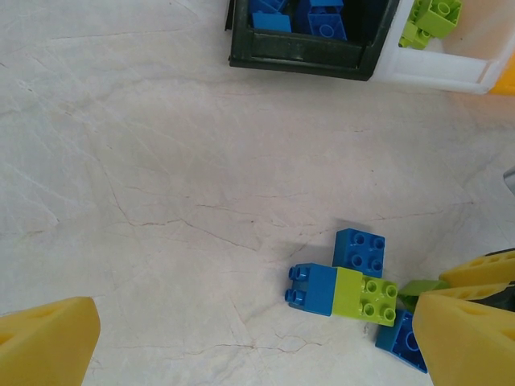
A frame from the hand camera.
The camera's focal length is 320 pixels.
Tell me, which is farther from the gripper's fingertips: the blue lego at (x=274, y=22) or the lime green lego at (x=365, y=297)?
The blue lego.
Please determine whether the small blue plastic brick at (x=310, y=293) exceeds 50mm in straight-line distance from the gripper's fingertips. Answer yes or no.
Yes.
